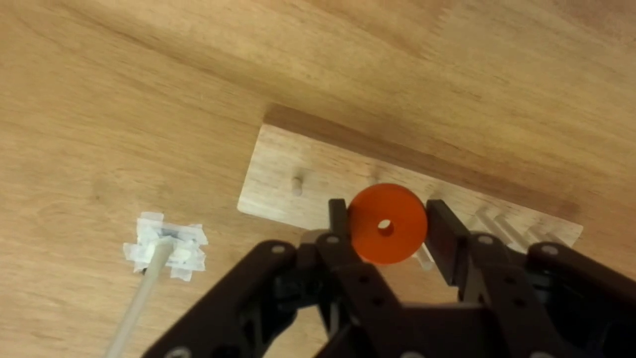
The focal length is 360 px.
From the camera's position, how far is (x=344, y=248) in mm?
121

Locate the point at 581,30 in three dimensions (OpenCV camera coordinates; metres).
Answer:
(0.140, -0.080, 0.195)

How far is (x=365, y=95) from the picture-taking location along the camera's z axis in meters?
0.198

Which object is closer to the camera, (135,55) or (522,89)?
(135,55)

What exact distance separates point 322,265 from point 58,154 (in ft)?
0.549

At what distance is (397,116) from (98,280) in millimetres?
212

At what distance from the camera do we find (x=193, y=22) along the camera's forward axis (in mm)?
175

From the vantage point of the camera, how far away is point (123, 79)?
0.183 meters

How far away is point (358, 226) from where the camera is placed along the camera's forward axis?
0.161 meters

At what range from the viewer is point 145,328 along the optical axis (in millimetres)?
252

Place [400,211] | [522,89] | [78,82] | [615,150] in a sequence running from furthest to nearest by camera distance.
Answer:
[615,150]
[522,89]
[78,82]
[400,211]

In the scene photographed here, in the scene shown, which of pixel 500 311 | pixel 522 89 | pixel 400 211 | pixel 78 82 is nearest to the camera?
pixel 500 311

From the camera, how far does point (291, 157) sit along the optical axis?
0.203 m

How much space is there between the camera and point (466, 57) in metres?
0.195

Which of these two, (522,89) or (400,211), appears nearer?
(400,211)

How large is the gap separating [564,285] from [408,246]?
0.061m

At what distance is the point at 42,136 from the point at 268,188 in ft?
0.395

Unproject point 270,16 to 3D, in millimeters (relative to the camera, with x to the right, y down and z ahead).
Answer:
(-24, -80, 177)

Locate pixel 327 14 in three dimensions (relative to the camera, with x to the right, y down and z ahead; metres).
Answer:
(0.004, -0.082, 0.179)

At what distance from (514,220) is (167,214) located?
0.220 m

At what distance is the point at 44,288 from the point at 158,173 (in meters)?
0.112

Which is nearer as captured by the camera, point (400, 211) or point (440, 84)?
point (400, 211)

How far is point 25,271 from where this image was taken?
224mm
